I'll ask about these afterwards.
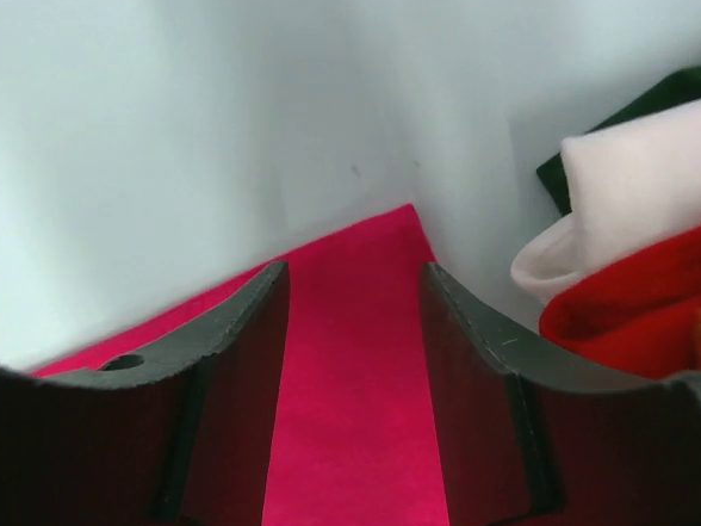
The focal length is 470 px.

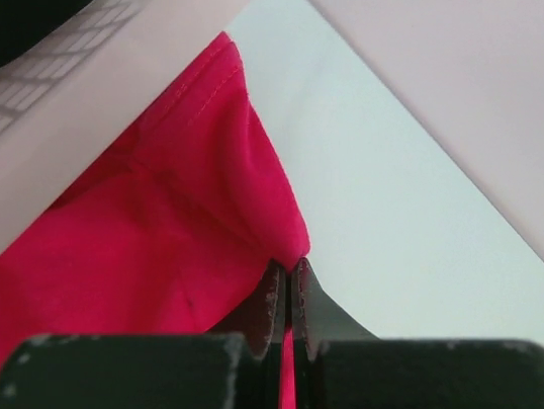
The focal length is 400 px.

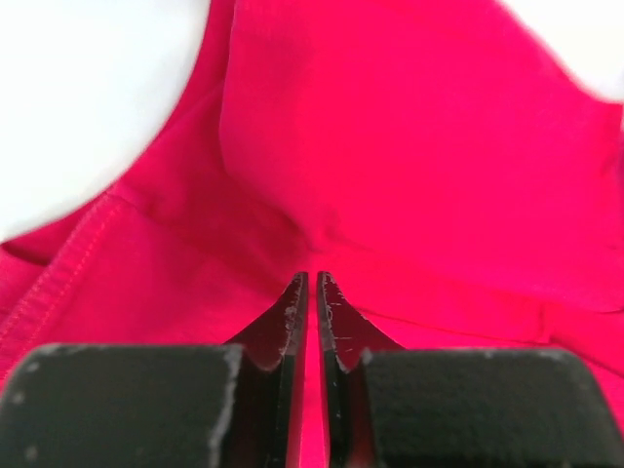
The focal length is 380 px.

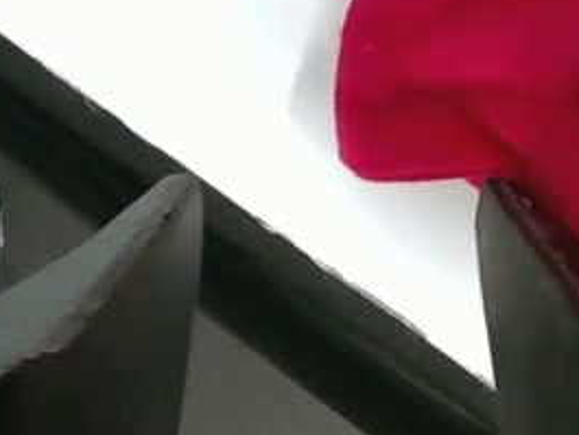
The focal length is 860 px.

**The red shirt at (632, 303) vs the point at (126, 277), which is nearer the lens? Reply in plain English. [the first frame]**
the red shirt at (632, 303)

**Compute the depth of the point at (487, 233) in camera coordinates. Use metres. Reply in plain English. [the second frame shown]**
It's about 0.353 metres away.

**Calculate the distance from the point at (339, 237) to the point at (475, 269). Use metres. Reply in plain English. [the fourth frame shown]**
Around 0.033 metres.

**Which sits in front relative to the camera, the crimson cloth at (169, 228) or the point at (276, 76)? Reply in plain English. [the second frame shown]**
The crimson cloth at (169, 228).

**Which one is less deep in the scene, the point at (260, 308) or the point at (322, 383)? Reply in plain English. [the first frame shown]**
The point at (260, 308) is the nearer one.

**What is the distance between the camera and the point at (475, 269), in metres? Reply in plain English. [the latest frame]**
0.167 metres.

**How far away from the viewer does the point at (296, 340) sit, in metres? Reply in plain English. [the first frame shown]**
It's about 0.168 metres away.

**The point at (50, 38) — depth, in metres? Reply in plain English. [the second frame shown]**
Around 0.151 metres.

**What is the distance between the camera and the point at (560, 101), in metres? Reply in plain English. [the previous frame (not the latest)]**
Approximately 0.173 metres.

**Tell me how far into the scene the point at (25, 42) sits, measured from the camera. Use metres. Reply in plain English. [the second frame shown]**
The point at (25, 42) sits about 0.156 metres away.

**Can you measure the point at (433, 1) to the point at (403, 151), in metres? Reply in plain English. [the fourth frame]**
I'd say 0.028 metres.

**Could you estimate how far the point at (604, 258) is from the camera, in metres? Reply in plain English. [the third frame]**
About 0.185 metres.

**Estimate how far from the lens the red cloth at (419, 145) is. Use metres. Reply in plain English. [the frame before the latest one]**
Its depth is about 0.156 metres.

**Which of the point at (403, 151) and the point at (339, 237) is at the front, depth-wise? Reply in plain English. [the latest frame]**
The point at (403, 151) is closer to the camera.

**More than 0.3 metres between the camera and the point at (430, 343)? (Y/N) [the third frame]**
N.

